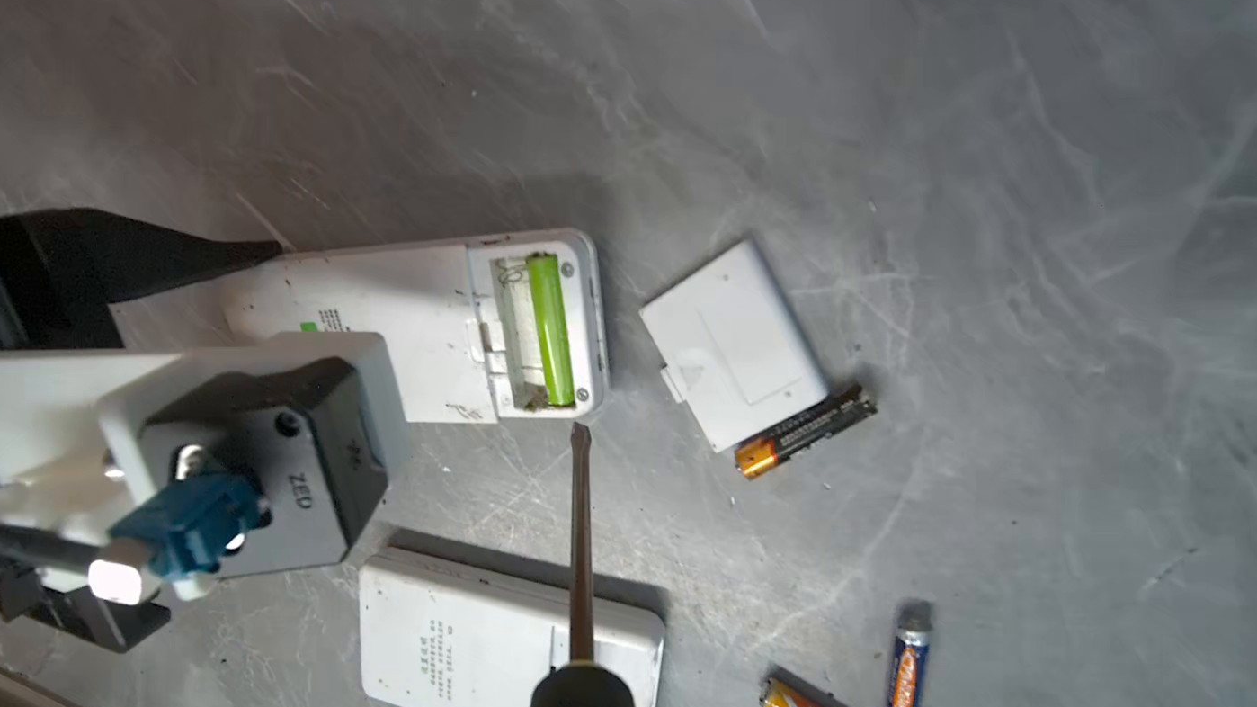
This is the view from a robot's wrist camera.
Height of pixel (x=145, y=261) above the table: 2.9 inches
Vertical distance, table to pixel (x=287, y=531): 4.6 inches
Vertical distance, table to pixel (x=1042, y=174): 0.0 inches
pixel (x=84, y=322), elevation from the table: 3.6 inches
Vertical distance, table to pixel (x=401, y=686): 0.7 inches
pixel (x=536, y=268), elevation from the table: 0.9 inches
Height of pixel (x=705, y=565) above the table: 0.0 inches
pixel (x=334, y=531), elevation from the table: 4.5 inches
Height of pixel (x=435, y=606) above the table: 0.7 inches
